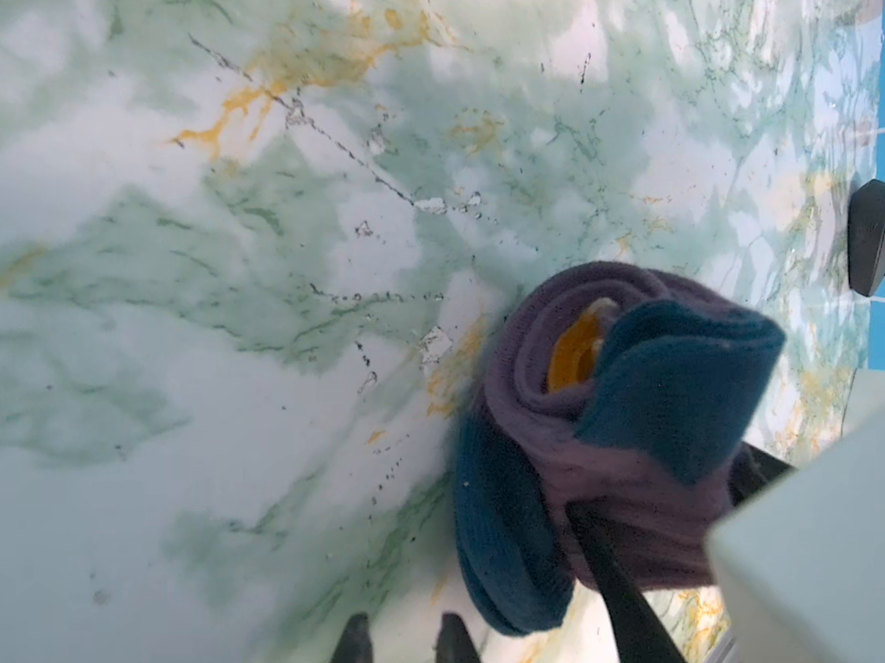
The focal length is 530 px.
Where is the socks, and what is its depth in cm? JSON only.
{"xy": [620, 432], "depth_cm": 12.1}
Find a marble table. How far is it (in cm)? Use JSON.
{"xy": [103, 310], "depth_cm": 9.3}
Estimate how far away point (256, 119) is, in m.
0.109
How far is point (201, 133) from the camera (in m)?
0.102
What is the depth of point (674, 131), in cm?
23.4
